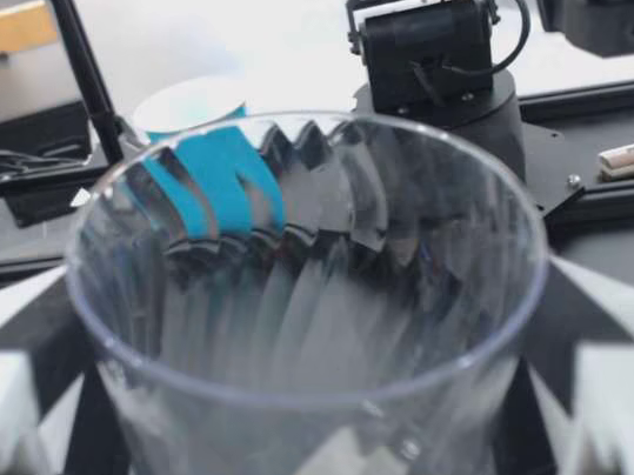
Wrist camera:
Where along the depth axis is the blue-and-white cup near (191,107), counting from the camera? Use mm. -> around 627 millimetres
Where along the depth axis is the spot at (128,87), counting from the camera? Use mm. -> around 773 millimetres
Where along the depth axis is the spot at (320,73), counting from the camera? Use mm. -> around 852 millimetres
Where along the depth axis is the spot at (266,64), counting from the camera? Use mm. -> around 831 millimetres
Where along the depth axis is the spot at (453,92), counting from the camera? Use mm. -> around 556 millimetres
Where along the depth axis is the spot at (171,100), counting from the camera? Use mm. -> around 625 millimetres
Need depth of the spot at (425,40) from the camera. Use mm. -> around 516 millimetres
From the viewpoint of this shot, is the spot at (629,193) under 1000 millimetres away? Write 1 for yes and 0 for no. -> 1
